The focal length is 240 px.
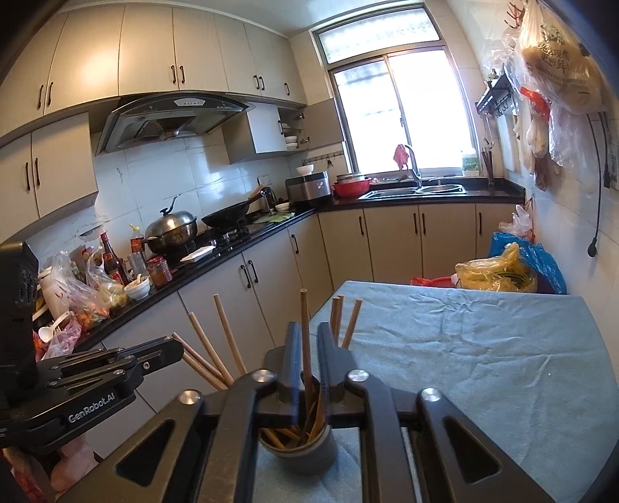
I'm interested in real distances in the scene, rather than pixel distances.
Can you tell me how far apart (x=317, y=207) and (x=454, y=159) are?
1.219m

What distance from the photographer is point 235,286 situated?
111.8 cm

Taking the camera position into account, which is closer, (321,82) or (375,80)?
(375,80)

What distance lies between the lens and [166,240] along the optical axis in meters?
0.992

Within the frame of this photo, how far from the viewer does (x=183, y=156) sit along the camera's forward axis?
1.328 m

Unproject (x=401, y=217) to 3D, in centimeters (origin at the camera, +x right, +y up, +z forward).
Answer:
(60.3, 31.0, 137.8)

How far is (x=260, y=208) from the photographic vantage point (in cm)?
191.9

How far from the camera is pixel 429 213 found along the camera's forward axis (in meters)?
1.265

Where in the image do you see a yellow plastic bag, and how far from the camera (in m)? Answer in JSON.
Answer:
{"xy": [495, 271], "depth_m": 0.649}

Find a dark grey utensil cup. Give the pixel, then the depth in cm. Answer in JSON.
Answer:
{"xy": [300, 451], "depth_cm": 17.8}

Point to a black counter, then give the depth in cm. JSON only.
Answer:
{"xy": [232, 240], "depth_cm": 123.6}

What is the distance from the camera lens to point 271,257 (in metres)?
1.327

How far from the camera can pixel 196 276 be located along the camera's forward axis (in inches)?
36.82

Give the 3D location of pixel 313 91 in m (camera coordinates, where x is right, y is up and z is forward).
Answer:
(0.080, 1.617, 1.742)

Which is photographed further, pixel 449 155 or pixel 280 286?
pixel 449 155

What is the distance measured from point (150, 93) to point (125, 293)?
96.7 centimetres

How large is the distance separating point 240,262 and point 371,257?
922mm

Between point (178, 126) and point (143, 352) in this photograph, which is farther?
point (178, 126)

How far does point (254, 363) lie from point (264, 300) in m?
0.361

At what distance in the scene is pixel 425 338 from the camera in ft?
1.277

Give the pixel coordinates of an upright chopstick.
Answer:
[306, 329]
